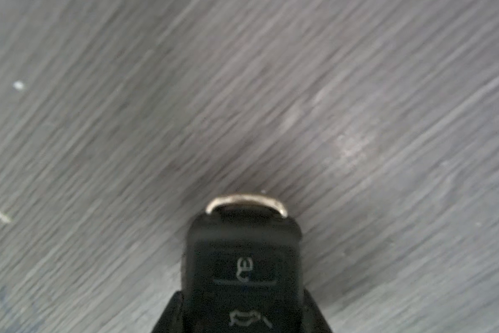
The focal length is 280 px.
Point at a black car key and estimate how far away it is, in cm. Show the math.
Position in the image: (243, 281)
Edge pixels: (182, 294), (303, 294)
Apparent size = 303 − 182 = 121 px
Real size ≈ 3.3 cm
Depth = focal length × real size / apparent size = 280 × 3.3 / 121 = 7.6 cm
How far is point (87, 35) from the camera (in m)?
0.078
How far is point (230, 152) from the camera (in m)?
0.084
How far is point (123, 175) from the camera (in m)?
0.088
